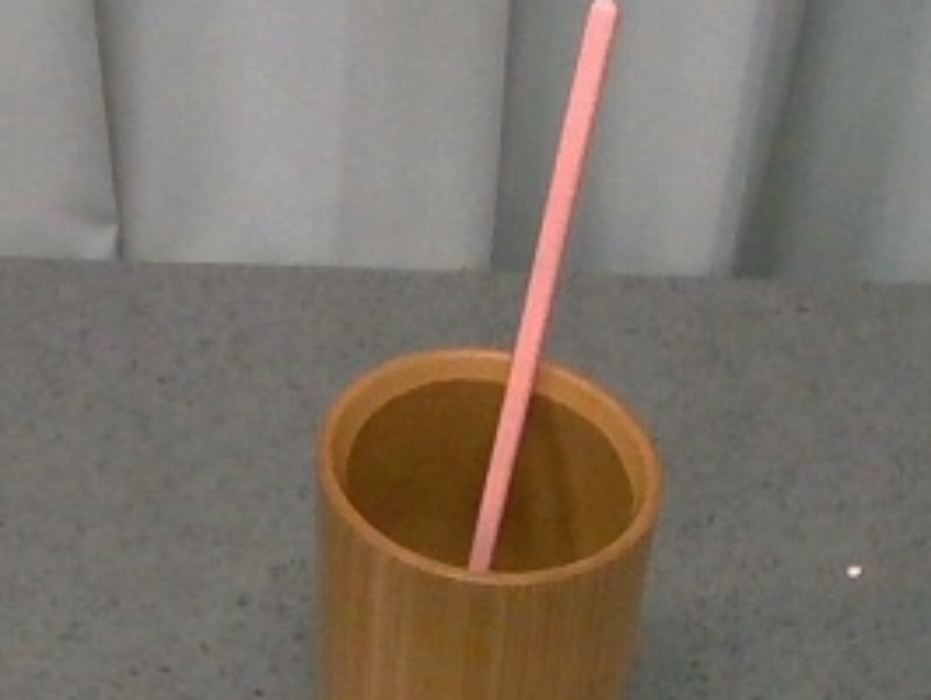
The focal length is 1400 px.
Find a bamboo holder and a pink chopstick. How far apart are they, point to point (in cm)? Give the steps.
Bamboo holder: pixel (470, 687), depth ~ 31.8 cm
Pink chopstick: pixel (603, 15), depth ~ 35.0 cm
Offset in the image plane ~ 16.2 cm
Depth offset = 35.0 - 31.8 = 3.2 cm
Straight-line distance = sqrt(offset in the image plane**2 + depth offset**2) = sqrt(16.2**2 + 3.2**2) = 16.5 cm
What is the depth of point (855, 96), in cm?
63.1
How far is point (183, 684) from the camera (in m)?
0.434
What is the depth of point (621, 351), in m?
0.579
